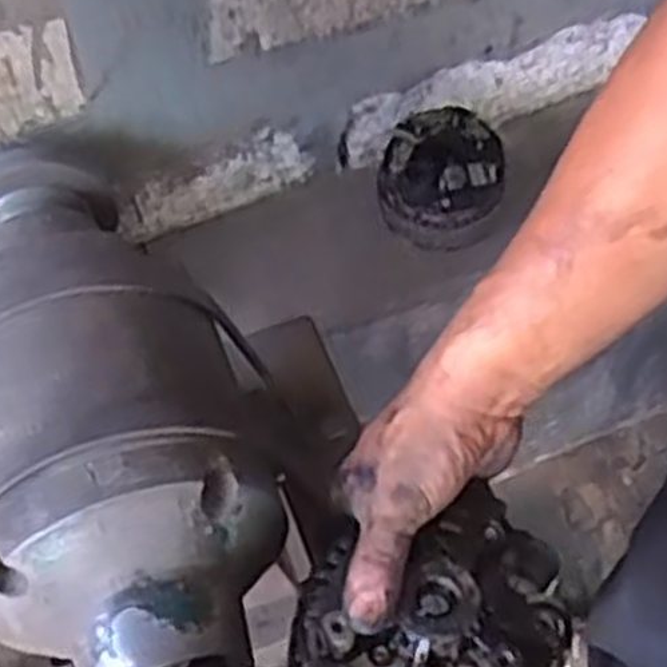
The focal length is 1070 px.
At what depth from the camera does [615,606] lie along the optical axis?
837mm

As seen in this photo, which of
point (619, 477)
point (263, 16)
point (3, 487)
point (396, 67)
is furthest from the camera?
point (619, 477)

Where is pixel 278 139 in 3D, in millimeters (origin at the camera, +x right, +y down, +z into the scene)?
(-58, -205, 1147)

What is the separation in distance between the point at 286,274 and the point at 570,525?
61.7cm

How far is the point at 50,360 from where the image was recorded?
1.733ft

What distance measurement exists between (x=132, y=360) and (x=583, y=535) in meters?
1.09

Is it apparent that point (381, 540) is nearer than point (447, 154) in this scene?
Yes

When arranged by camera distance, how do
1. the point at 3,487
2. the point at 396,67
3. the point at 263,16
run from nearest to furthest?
the point at 3,487 → the point at 263,16 → the point at 396,67

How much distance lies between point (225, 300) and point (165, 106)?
202 millimetres

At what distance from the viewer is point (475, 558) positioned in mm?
542

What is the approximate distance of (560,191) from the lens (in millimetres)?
510

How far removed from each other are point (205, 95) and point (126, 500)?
2.189ft

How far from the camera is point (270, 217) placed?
1.18 metres

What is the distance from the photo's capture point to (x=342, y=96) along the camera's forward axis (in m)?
1.14

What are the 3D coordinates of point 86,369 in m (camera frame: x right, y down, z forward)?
(-0.121, 0.018, 0.525)

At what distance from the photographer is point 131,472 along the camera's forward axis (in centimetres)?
48.7

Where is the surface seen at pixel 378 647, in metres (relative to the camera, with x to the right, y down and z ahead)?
(0.022, 0.153, 0.512)

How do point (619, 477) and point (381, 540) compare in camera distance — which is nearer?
point (381, 540)

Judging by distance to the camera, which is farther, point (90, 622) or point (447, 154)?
point (447, 154)

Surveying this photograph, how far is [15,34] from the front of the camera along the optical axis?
0.95 metres

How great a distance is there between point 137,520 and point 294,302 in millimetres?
655

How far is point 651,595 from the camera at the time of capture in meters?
0.78

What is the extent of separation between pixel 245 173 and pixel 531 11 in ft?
1.15
